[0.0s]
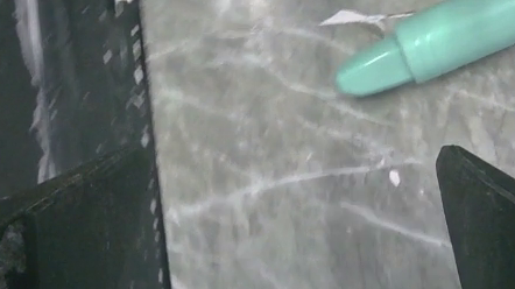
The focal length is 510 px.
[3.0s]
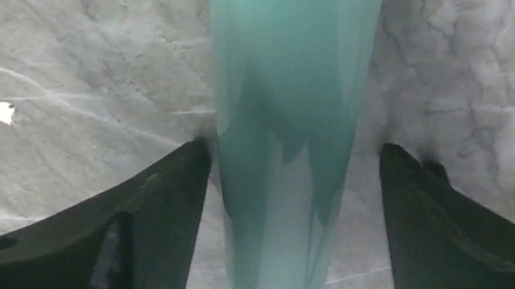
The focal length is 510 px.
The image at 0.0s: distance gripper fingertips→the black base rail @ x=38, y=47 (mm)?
216

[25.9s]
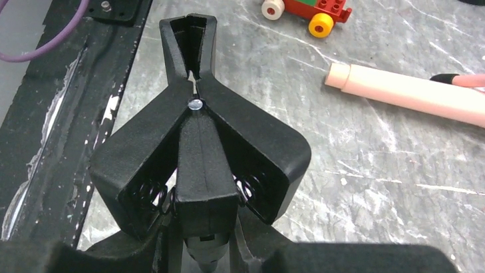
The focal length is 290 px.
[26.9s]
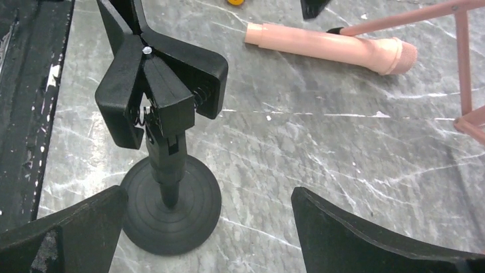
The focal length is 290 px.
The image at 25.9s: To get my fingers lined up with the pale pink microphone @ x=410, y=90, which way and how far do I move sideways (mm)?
210 to the right

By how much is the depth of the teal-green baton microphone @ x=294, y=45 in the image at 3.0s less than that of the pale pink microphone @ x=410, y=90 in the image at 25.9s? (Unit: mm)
207

